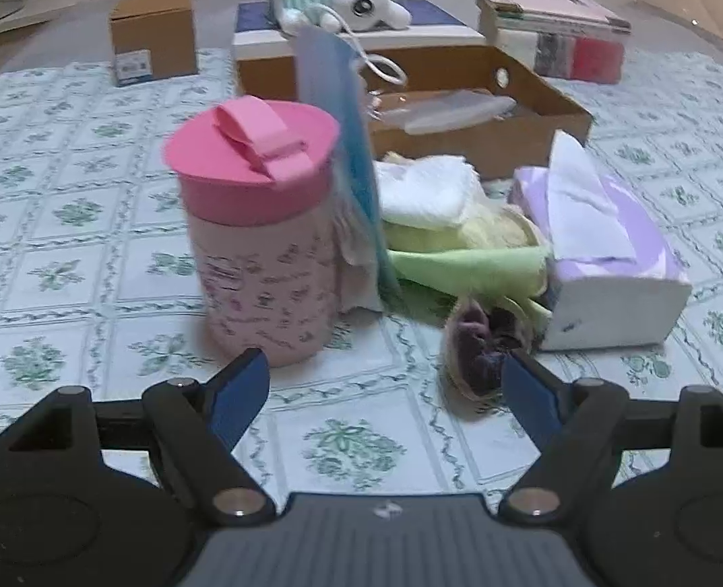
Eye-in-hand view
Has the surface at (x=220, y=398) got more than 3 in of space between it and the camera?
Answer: Yes
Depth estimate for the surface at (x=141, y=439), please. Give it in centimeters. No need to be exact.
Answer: Approximately 9 cm
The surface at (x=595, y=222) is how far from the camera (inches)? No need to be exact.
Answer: Approximately 12 in
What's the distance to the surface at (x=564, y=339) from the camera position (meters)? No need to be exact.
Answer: Approximately 0.30 m
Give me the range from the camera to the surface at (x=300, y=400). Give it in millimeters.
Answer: Approximately 287 mm
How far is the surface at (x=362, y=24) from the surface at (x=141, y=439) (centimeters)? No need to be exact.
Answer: Approximately 65 cm
